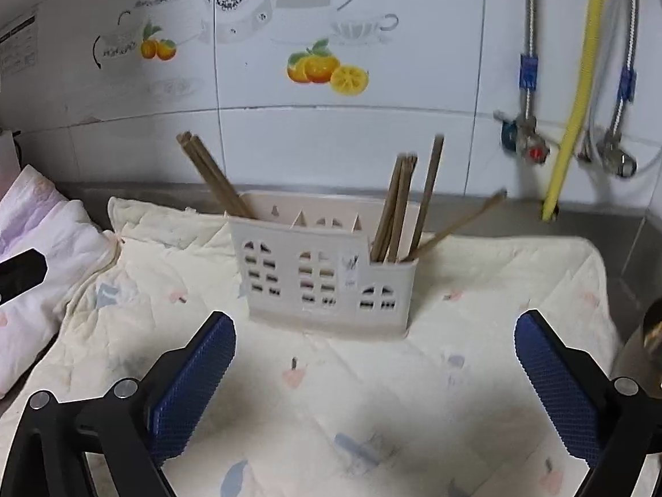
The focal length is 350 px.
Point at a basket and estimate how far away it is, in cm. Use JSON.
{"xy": [308, 272], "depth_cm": 34.7}
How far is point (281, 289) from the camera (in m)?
0.365
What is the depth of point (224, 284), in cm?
45.1
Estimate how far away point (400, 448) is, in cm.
26.3
